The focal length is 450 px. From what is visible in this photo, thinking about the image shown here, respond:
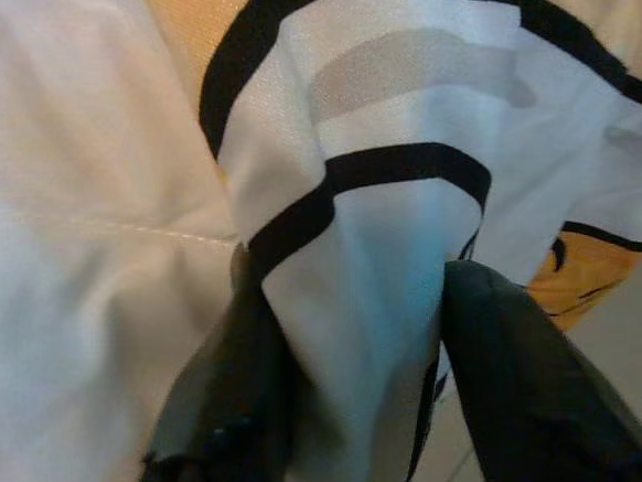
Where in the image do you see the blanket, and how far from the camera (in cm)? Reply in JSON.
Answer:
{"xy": [385, 82], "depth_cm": 7.0}

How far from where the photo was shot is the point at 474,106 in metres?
0.079

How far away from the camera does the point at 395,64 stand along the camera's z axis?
70mm

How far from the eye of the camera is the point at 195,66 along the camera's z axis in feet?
0.234

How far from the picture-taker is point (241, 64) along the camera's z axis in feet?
0.224

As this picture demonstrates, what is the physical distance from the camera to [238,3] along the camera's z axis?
67 mm

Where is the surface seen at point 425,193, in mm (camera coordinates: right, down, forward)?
(17, -8, 73)

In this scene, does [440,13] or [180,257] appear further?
[180,257]

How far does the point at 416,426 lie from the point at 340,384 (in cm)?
2.3

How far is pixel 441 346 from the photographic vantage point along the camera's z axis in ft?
0.284

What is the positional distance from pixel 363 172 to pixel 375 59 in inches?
0.69

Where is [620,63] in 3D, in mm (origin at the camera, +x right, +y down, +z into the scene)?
(86, -51, 126)

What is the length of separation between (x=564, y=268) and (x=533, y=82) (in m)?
0.109

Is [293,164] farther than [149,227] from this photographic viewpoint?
No

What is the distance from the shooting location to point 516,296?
0.076 metres

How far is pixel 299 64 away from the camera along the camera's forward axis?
0.068 metres
